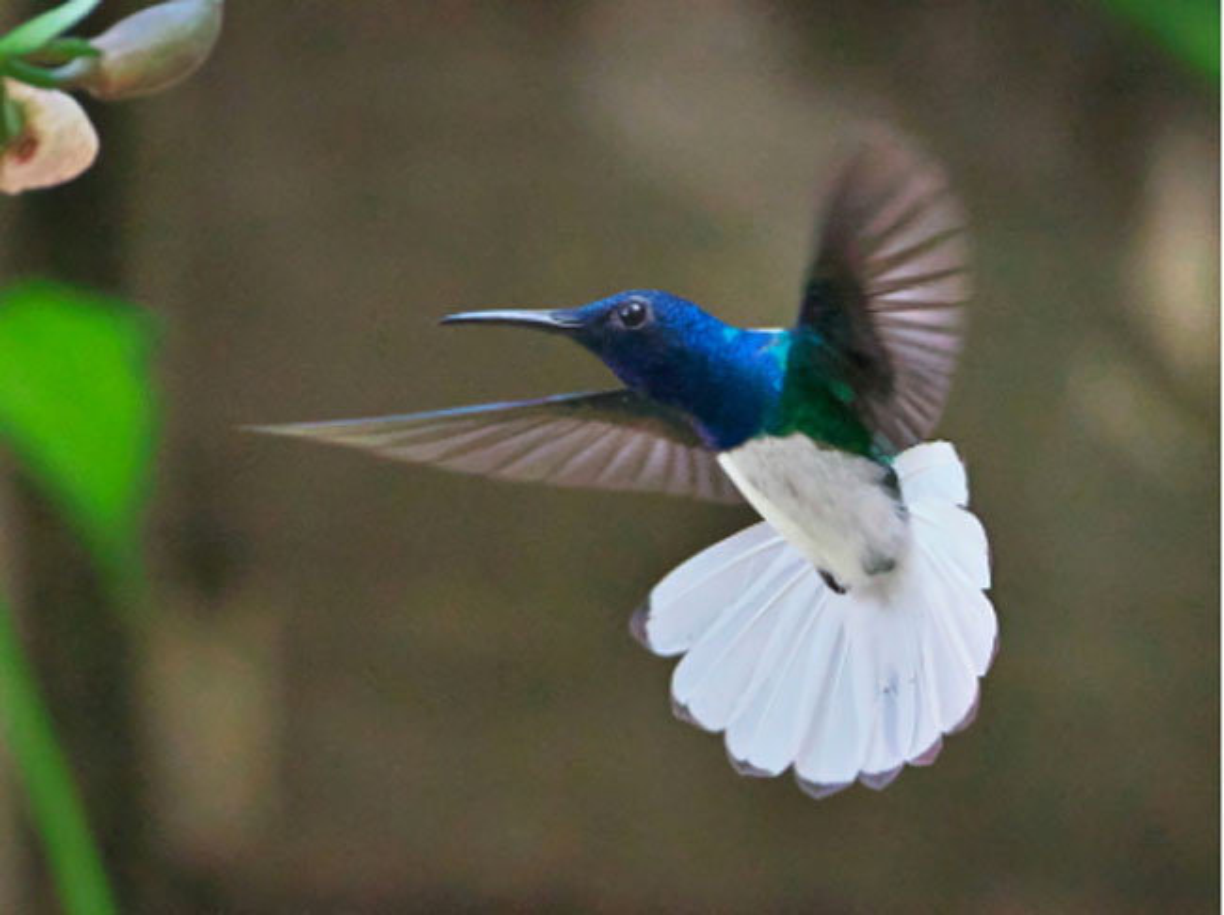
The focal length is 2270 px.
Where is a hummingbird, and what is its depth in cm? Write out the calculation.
Location: (808, 460)
Opposite edges: (678, 296), (887, 782)
Span in the image = sqrt((887 - 678)**2 + (782 - 296)**2) = 529 px
True span ~ 7.5 cm
Distance = focal length * true span / span in the image = 2270 * 7.5 / 529 = 32.2 cm
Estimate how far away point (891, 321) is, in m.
0.306
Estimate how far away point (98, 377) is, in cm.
42.6
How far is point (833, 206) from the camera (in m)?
0.270
